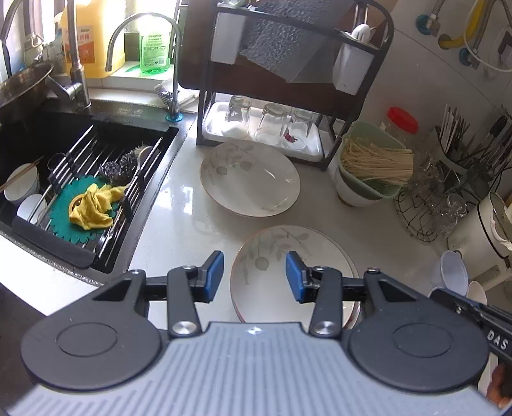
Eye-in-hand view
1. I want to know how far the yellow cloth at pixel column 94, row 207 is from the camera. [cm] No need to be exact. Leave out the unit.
41
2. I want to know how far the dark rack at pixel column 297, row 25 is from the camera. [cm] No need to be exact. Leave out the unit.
30
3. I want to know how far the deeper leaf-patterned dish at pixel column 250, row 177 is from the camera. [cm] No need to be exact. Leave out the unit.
48
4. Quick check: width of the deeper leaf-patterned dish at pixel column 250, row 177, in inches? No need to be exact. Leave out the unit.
7
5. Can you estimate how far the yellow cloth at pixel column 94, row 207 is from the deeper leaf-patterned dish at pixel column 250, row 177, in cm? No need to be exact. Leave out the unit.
33
